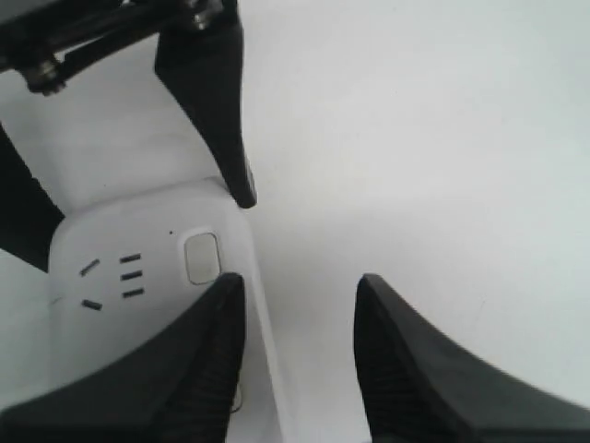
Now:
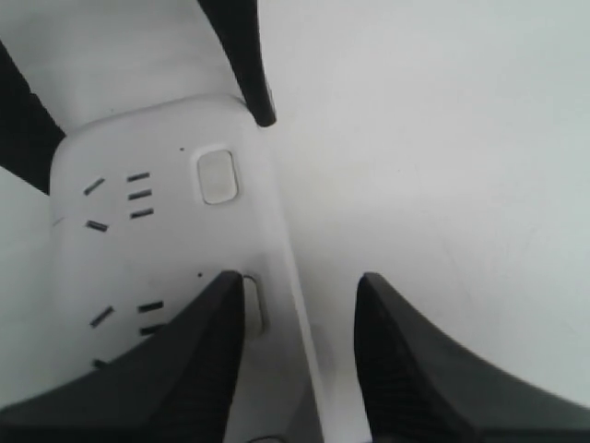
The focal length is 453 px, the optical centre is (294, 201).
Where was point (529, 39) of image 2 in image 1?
[476, 146]
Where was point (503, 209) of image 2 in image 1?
[456, 298]
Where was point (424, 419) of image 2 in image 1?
on the gripper
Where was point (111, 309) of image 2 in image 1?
hidden
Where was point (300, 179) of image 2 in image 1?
[280, 268]
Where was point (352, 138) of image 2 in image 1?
[326, 232]
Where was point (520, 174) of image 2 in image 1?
[469, 268]
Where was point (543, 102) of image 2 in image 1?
[488, 203]
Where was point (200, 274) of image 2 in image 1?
hidden
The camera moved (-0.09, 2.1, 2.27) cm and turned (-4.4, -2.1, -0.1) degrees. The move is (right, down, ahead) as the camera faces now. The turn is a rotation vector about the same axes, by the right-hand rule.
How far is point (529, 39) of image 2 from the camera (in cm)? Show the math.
Same point in image 1: (476, 146)
Lens distortion: small
Without the rotation = (476, 146) rotated by (4.4, 2.1, 0.1) degrees = (498, 109)
Parallax in y = 109 − 39 = 70 px
Pixels from centre = 109 − 201 = -92 px
Depth = (focal length × move down − pixels from centre × move ahead) / parallax = (453 × 2.1 − (-92) × 2.27) / 70 = (951.3 − (-208.84)) / 70 = 1160.14 / 70 = 16.6 cm
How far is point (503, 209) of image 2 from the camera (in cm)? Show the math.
Same point in image 1: (456, 298)
Lens distortion: small
Without the rotation = (456, 298) rotated by (4.4, 2.1, 0.1) degrees = (473, 264)
Parallax in y = 264 − 209 = 55 px
Pixels from centre = 264 − 201 = 63 px
Depth = (focal length × move down − pixels from centre × move ahead) / parallax = (453 × 2.1 − 63 × 2.27) / 55 = (951.3 − 143.01) / 55 = 808.29 / 55 = 14.7 cm
